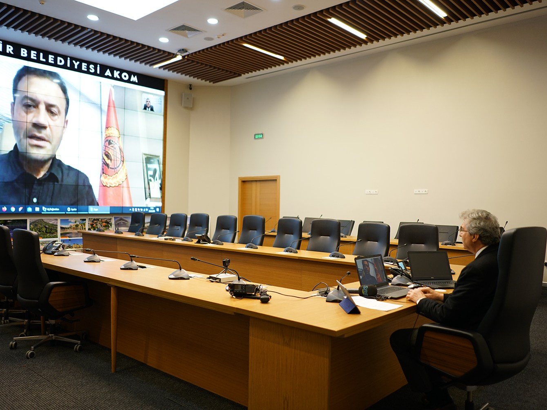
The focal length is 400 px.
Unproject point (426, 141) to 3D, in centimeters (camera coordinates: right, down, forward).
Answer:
(283, -118, 750)

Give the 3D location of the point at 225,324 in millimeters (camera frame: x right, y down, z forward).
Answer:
(-312, 769, 2583)

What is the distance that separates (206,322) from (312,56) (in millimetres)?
6817

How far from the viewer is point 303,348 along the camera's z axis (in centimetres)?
190

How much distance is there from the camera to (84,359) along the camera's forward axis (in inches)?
125

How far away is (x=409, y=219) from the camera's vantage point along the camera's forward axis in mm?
7667

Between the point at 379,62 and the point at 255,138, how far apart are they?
348 cm

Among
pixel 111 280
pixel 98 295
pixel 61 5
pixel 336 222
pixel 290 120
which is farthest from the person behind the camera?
pixel 290 120

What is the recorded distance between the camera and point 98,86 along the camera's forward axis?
29.0 ft

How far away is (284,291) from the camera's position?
2734mm

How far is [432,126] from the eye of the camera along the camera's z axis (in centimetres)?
743

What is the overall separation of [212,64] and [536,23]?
606cm

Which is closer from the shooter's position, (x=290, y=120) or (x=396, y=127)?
(x=396, y=127)

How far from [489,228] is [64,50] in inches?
345

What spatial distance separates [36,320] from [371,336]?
340 centimetres

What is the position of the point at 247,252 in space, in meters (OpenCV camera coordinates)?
(-0.31, 0.56, 4.79)

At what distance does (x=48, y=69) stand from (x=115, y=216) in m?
3.35

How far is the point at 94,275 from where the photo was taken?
308 centimetres

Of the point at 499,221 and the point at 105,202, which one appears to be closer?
the point at 499,221

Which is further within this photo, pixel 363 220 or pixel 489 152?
pixel 363 220

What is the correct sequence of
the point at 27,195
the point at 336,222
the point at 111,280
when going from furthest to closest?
the point at 27,195 > the point at 336,222 > the point at 111,280

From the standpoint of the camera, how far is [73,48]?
26.5 ft

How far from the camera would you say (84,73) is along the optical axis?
8.66 metres
